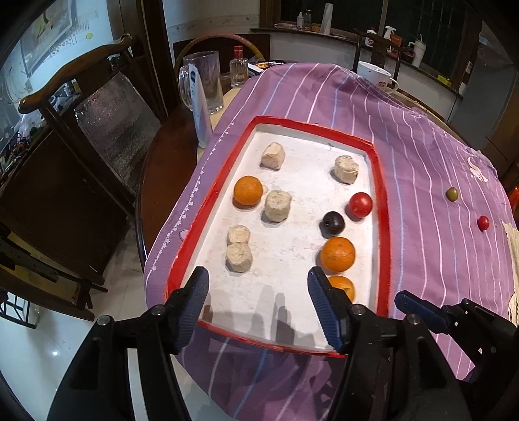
(1) On the screen, which way vertically is the small bottle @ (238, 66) from the red-rimmed white tray @ (263, 306)? Up or down?
Solution: Up
(2) To reach the red-rimmed white tray @ (263, 306), which is stationary, would the small bottle move closer to the camera or farther from the camera?
Solution: Closer
(3) vertically in the picture, does the white mug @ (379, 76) go down or up to reach the beige octagonal chunk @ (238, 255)?
Solution: Down
(4) Along the camera's depth axis, is the beige octagonal chunk farther or closer than the small bottle?
Solution: Closer
(5) In camera depth, does carrying the red-rimmed white tray @ (263, 306) to the white mug take it farther from the lens or closer to the lens?
Solution: Farther
